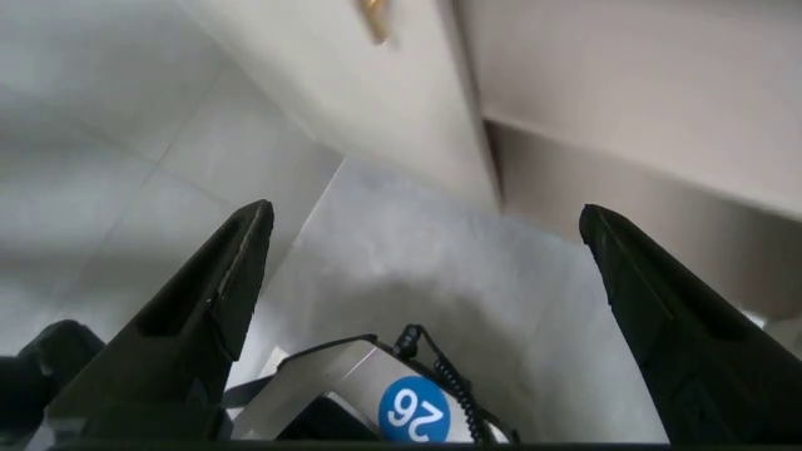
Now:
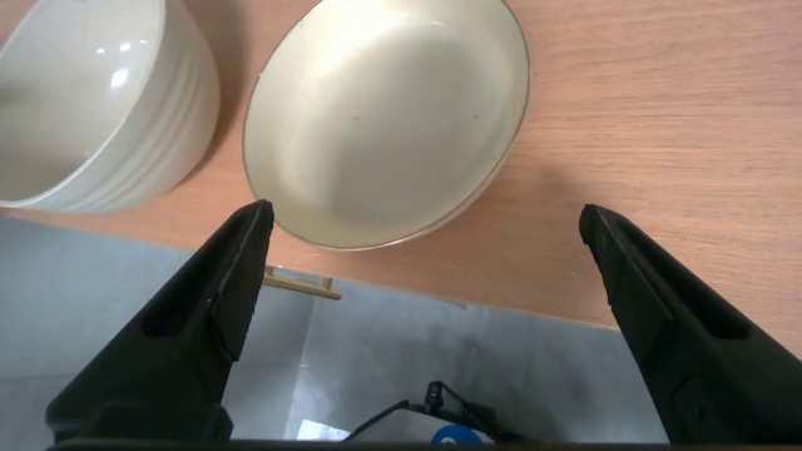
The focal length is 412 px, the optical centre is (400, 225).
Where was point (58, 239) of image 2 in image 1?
out of view
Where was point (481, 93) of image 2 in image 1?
out of view
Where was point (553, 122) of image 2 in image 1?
out of view
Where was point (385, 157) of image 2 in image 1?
out of view
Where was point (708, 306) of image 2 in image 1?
on the gripper
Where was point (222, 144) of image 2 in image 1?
out of view
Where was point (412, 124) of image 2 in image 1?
out of view
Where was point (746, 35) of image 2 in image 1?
out of view
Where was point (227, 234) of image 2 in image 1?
on the gripper
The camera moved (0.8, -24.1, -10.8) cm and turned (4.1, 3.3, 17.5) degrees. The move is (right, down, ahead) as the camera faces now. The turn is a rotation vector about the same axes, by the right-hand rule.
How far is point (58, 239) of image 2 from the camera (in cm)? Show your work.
Match in image 1: out of view, so can't triangulate
Depth by eye ≈ 51.9 cm
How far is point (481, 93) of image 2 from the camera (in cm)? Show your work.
Match in image 1: out of view, so can't triangulate
Depth by eye ≈ 21.1 cm
